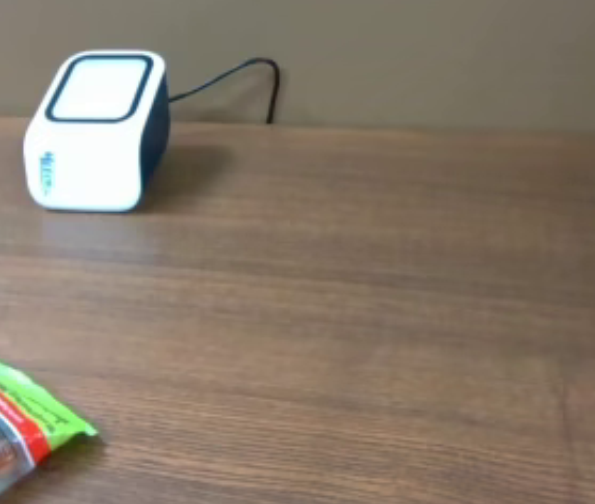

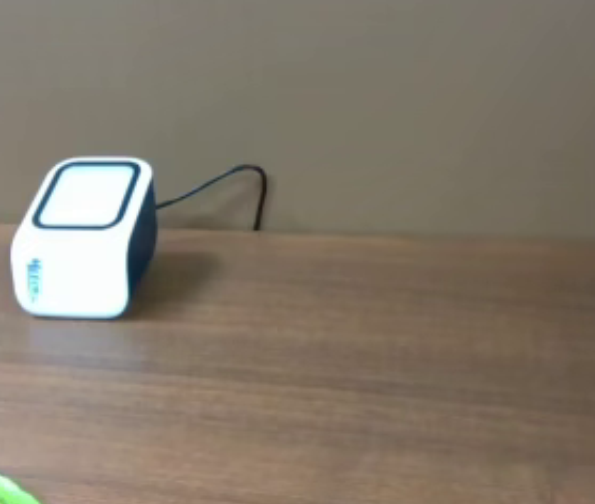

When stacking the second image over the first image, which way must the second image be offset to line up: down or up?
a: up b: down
a
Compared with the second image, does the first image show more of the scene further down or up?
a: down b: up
a
